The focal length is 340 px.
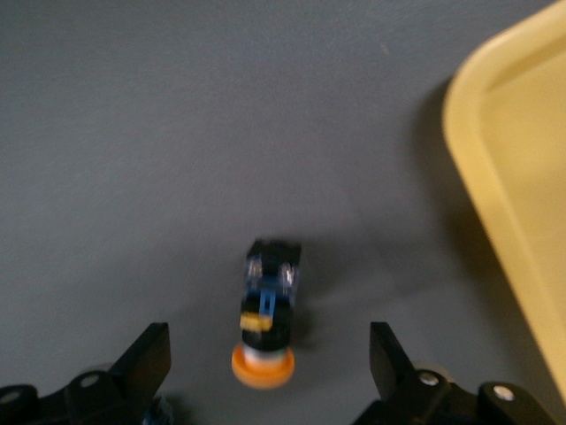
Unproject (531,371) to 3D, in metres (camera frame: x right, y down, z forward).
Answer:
(0.159, 0.101, 0.218)

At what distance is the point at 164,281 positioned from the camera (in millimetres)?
225

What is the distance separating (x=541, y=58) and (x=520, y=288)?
0.117 m

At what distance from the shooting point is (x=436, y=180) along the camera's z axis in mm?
196

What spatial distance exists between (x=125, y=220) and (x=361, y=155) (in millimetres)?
151

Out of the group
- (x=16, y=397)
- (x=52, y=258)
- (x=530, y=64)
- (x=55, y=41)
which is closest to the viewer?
(x=16, y=397)

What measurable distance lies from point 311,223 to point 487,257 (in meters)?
0.108

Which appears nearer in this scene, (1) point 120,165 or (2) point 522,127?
(2) point 522,127

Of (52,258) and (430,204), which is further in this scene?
(52,258)

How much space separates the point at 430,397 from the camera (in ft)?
0.313

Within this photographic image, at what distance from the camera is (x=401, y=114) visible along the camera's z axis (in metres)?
0.189

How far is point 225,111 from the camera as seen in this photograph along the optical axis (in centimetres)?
19.6

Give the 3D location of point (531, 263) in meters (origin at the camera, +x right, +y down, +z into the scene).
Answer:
(0.123, 0.025, 0.170)

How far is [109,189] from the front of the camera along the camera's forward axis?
21.2 cm

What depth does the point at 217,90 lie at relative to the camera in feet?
0.636

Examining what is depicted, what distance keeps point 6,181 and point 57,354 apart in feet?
0.413

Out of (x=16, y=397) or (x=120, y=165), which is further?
(x=120, y=165)

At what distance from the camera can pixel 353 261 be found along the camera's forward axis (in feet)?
0.697

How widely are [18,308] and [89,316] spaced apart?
52 millimetres

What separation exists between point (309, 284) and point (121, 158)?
14.0 cm

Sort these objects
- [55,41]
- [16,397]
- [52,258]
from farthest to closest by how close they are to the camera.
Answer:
[52,258], [55,41], [16,397]

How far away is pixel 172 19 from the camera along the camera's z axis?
187 mm

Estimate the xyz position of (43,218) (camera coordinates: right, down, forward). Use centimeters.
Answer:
(-15.7, 0.3, 22.0)
